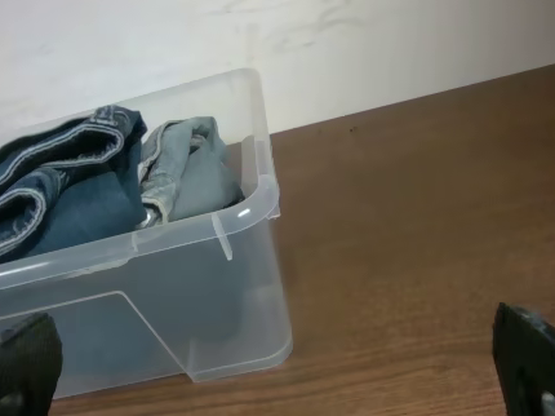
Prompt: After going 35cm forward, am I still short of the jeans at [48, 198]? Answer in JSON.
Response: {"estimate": false}

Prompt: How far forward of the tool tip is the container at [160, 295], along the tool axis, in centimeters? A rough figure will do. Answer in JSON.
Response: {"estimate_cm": 12}

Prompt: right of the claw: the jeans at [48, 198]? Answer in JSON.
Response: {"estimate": false}

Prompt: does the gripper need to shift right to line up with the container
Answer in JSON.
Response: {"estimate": false}

